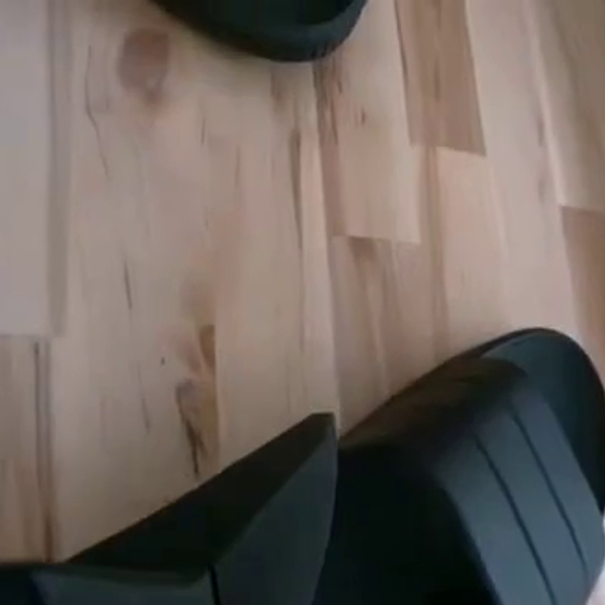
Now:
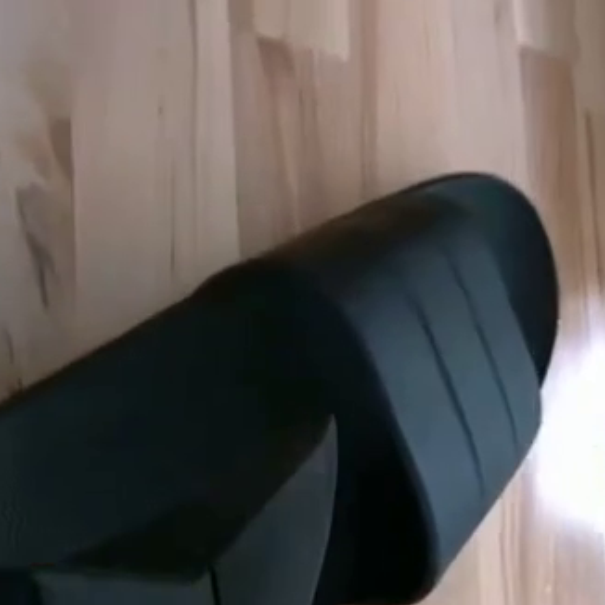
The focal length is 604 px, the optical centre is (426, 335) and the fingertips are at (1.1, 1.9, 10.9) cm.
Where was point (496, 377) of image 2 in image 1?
[564, 516]
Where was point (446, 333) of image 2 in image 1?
[518, 486]
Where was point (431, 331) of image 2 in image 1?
[506, 487]
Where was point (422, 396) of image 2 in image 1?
[502, 542]
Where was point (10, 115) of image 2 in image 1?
[171, 329]
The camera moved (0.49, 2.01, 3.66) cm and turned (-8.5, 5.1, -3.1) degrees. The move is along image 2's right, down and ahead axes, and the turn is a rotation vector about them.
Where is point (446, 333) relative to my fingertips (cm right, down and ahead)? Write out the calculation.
Same point in image 1: (518, 486)
Lens distortion: small
With the camera's turn undone = (518, 486) rotated by (8.5, -5.1, 3.1) degrees = (456, 396)
Parallax in y = 396 - 333 = 63 px
Pixels from centre = 396 - 335 = 61 px
Depth = (focal length * move down - pixels from centre * move ahead) / parallax = (604 * 2.01 - 61 * 3.66) / 63 = (1214.04 - 223.26) / 63 = 990.78 / 63 = 15.7 cm
Right of the camera = (x - centre x) * depth / focal length = (446 - 426) * 15.7 / 604 = 0.5 cm
Down from the camera = (y - centre y) * depth / focal length = (333 - 335) * 15.7 / 604 = -0.1 cm
Offset = (right, down, depth) - fingertips = (0.5, -0.1, 15.7) - (1.1, 1.9, 10.9) = (-0.6, -2.0, 4.8) cm
Between the fingers? no
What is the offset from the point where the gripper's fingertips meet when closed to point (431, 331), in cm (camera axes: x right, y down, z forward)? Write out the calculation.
Same point in image 1: (506, 487)
Lens distortion: small
With the camera's turn undone = (506, 487) rotated by (8.5, -5.1, 3.1) degrees = (445, 396)
Parallax in y = 396 - 331 = 65 px
Pixels from centre = 396 - 335 = 61 px
Depth = (focal length * move down - pixels from centre * move ahead) / parallax = (604 * 2.01 - 61 * 3.66) / 65 = (1214.04 - 223.26) / 65 = 990.78 / 65 = 15.2 cm
Right of the camera = (x - centre x) * depth / focal length = (431 - 426) * 15.2 / 604 = 0.1 cm
Down from the camera = (y - centre y) * depth / focal length = (331 - 335) * 15.2 / 604 = -0.1 cm
Offset = (right, down, depth) - fingertips = (0.1, -0.1, 15.2) - (1.1, 1.9, 10.9) = (-1.0, -2.0, 4.3) cm
Between the fingers? no
